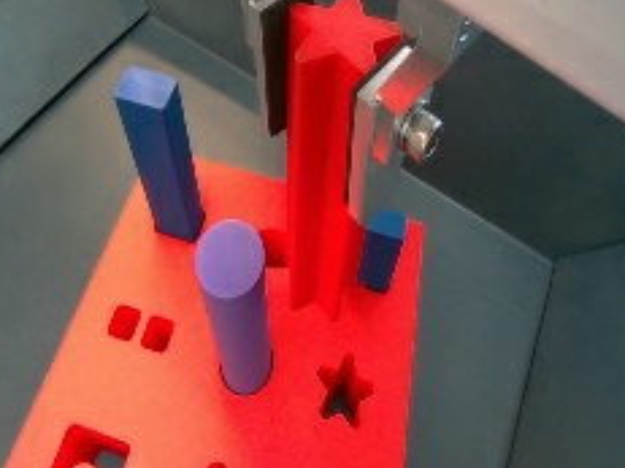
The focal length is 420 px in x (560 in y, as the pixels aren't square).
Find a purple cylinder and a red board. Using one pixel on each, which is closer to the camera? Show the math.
Purple cylinder: at (231, 258), depth ≈ 19.7 cm
Red board: at (133, 374), depth ≈ 27.2 cm
Comparison: 19.7 < 27.2
Closer: purple cylinder
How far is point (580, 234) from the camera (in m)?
0.36
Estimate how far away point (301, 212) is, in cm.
16.3
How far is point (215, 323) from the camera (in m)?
0.21
